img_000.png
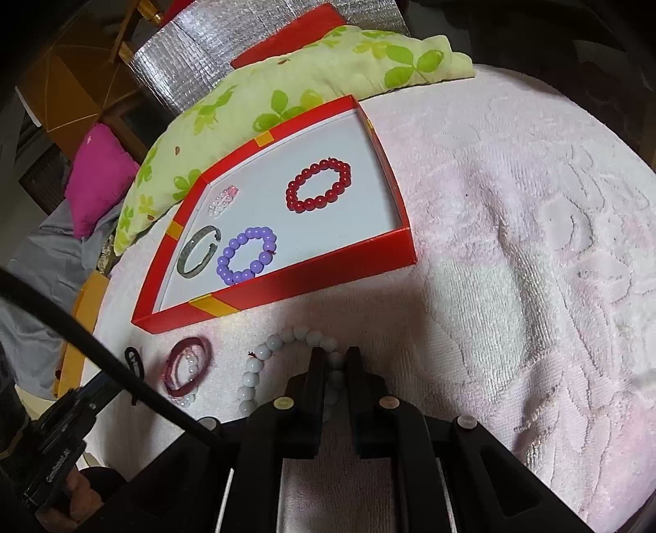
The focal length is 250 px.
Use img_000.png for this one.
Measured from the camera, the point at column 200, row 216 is 30.1 centimetres away.
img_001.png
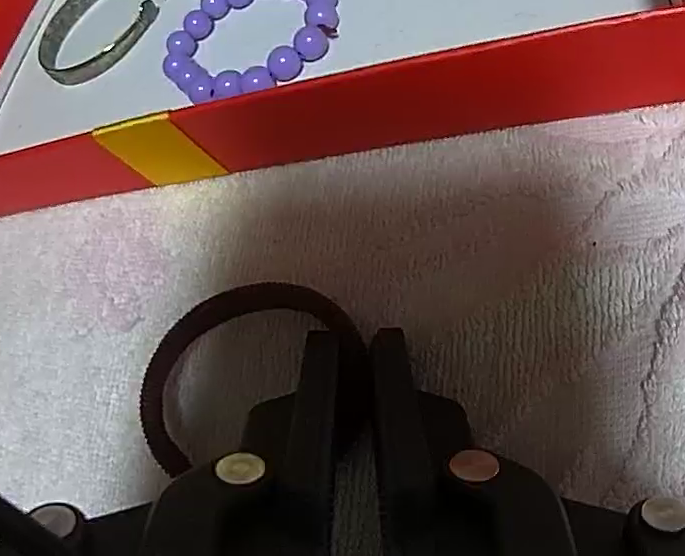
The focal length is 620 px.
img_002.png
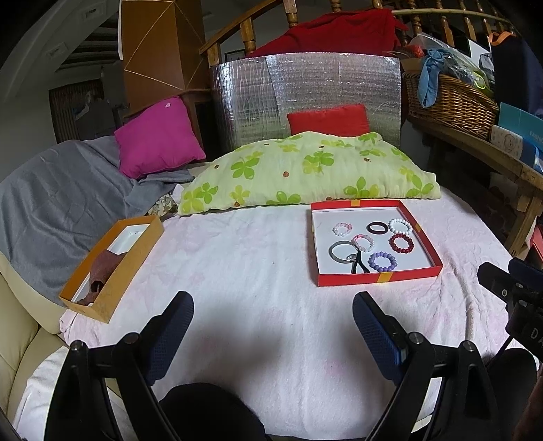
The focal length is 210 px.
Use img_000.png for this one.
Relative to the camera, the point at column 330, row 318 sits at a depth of 14.4 centimetres.
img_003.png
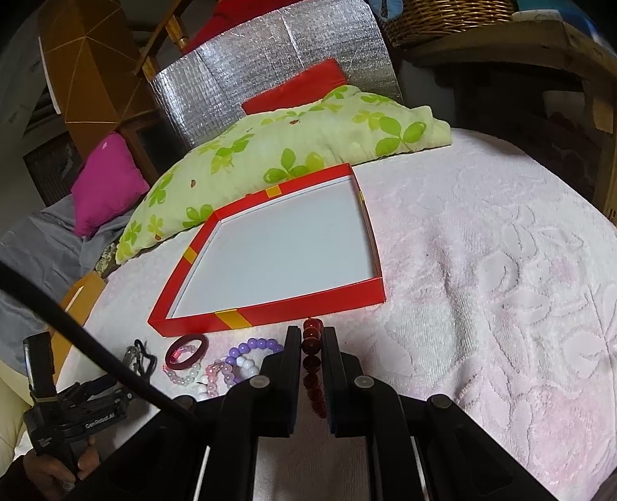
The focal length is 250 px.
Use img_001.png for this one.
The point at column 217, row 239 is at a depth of 15.8 centimetres.
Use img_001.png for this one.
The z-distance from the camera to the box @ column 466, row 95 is 12.7 centimetres.
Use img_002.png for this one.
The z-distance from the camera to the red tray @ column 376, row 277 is 34.3 centimetres.
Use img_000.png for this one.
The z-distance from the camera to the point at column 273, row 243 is 18.5 centimetres.
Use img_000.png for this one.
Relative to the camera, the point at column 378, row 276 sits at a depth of 14.4 centimetres.
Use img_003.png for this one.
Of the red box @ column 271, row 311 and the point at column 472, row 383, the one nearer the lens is the point at column 472, row 383.
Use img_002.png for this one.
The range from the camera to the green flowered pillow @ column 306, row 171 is 62.1 centimetres.
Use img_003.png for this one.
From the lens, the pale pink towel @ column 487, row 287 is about 17.0 centimetres away.
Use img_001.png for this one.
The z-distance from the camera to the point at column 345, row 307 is 13.6 centimetres.
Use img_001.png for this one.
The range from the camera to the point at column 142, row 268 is 16.5 centimetres.
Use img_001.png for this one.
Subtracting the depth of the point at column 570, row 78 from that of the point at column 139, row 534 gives -4.6 centimetres.
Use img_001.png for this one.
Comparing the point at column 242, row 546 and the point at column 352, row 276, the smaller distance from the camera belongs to the point at column 242, row 546.
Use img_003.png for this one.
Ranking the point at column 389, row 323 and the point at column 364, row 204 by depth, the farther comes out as the point at column 364, row 204.
